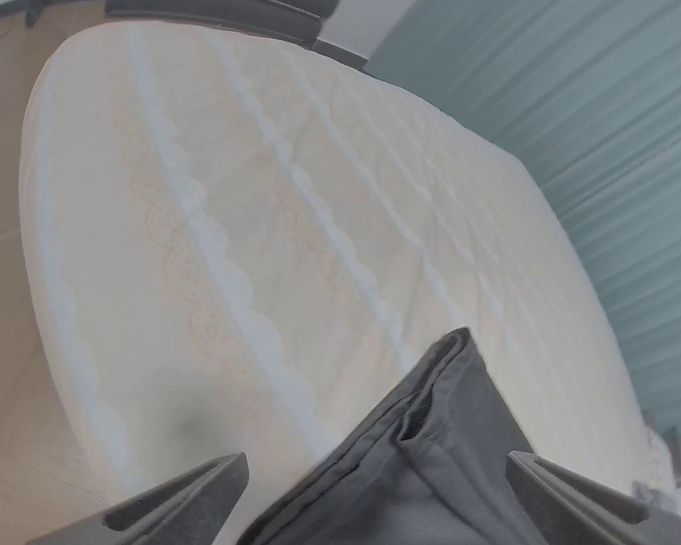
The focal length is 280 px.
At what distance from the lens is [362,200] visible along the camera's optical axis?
227mm

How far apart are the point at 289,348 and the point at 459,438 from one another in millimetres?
114

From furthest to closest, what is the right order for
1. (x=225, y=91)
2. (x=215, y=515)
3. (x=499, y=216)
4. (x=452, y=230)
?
(x=499, y=216) → (x=452, y=230) → (x=225, y=91) → (x=215, y=515)

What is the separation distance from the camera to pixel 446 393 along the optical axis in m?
0.150

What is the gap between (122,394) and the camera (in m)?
0.088

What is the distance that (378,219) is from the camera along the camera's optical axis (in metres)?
0.226

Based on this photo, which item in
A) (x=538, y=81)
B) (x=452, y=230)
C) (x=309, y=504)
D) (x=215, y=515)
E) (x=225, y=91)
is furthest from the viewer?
(x=538, y=81)

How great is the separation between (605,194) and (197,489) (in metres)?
1.741

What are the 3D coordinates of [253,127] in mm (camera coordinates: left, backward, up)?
(65, -203, 109)

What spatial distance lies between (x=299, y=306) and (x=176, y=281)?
6.1 centimetres

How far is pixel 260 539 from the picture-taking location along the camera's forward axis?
7.9 centimetres

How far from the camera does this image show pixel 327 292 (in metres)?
0.162

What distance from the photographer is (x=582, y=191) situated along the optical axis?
44.67 inches

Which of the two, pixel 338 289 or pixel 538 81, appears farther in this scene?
pixel 538 81

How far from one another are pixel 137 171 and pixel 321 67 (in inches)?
11.43

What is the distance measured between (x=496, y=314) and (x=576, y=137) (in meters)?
1.521

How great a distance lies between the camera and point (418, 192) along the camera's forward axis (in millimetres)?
295

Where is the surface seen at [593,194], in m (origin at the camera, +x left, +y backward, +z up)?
(-1.251, -1.094, 0.460)

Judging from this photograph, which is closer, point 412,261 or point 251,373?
point 251,373

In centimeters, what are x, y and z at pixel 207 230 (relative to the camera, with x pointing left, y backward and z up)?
(6.8, -14.2, 2.3)

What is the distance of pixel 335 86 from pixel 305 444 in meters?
0.361

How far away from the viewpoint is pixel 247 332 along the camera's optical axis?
0.126m

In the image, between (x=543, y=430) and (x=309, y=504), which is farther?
(x=543, y=430)
